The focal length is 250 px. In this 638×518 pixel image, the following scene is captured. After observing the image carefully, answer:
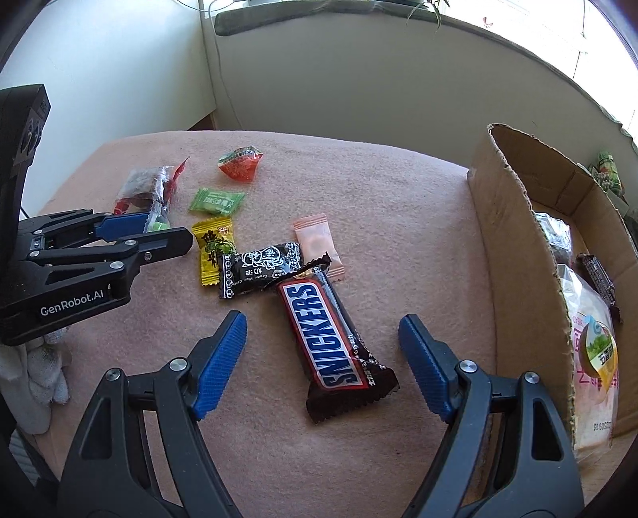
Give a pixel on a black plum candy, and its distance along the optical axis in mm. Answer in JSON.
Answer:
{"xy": [261, 269], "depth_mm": 134}

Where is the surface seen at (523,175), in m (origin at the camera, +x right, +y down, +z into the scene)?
(0.194, -0.073, 0.167)

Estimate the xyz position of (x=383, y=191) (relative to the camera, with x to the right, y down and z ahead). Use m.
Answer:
(0.049, -0.047, 0.182)

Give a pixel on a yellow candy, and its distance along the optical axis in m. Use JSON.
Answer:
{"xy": [213, 251], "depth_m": 0.142}

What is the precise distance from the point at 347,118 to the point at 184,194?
52.0 centimetres

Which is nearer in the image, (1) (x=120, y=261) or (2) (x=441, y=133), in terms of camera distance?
(1) (x=120, y=261)

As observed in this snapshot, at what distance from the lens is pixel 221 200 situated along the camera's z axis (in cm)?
17.4

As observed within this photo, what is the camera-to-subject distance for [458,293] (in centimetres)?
13.1

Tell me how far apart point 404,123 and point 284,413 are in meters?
0.637

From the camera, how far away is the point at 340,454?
0.082 m

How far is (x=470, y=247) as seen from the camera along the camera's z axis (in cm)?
15.0

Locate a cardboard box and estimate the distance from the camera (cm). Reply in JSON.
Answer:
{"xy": [514, 223], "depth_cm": 10.1}

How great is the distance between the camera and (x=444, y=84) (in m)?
0.420

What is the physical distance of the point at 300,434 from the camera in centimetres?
9.0

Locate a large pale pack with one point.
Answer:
(594,354)

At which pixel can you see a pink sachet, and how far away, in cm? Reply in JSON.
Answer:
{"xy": [319, 243], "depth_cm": 15.0}

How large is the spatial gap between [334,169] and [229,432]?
20.0 centimetres

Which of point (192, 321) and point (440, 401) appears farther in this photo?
point (192, 321)

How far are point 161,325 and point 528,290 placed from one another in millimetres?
198

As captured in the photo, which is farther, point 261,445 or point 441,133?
point 441,133

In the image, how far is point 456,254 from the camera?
0.147m

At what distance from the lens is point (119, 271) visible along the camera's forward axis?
0.254ft
